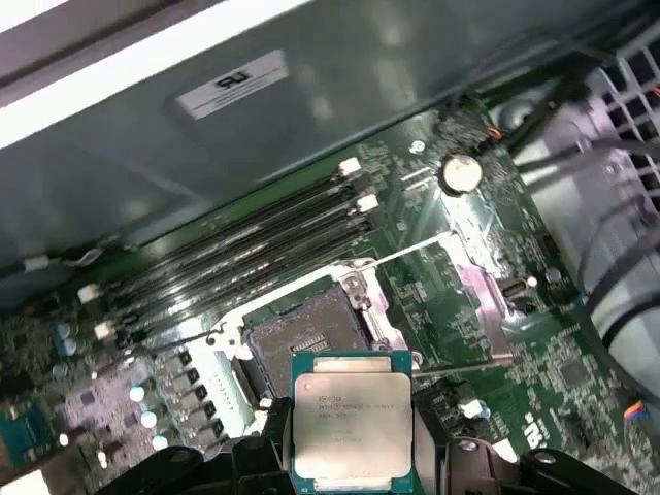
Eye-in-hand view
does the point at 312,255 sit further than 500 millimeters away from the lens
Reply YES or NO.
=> NO
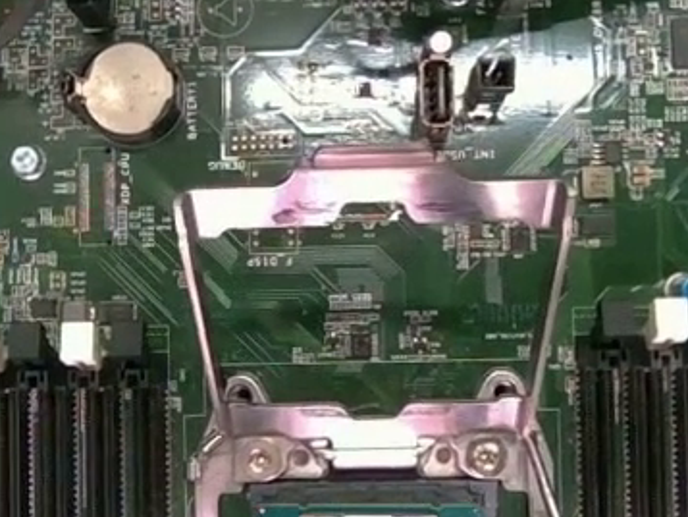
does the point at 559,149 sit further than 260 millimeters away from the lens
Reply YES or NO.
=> NO
